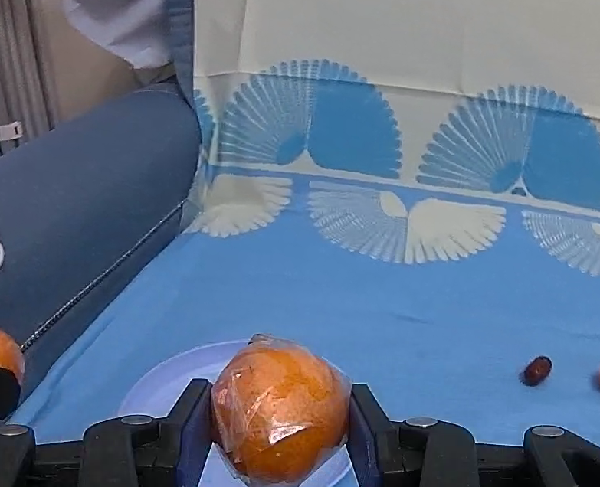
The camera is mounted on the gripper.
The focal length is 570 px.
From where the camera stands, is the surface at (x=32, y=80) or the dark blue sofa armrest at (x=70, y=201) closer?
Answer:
The dark blue sofa armrest at (x=70, y=201)
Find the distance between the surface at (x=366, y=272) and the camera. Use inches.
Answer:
26.3 in
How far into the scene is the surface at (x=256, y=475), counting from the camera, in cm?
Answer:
11.4 cm
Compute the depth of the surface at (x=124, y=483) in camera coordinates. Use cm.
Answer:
7.3 cm
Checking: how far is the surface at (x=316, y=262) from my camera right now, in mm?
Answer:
694 mm
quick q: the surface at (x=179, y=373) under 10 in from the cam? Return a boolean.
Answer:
False
